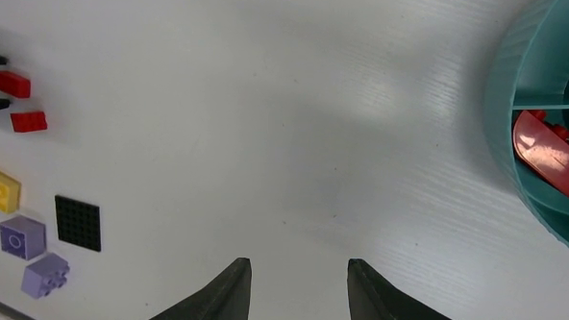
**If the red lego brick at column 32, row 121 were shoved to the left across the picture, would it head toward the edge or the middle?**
The edge.

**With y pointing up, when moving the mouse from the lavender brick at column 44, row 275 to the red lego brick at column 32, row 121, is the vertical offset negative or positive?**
Positive.

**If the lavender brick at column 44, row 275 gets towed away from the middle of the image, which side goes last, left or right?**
Right.

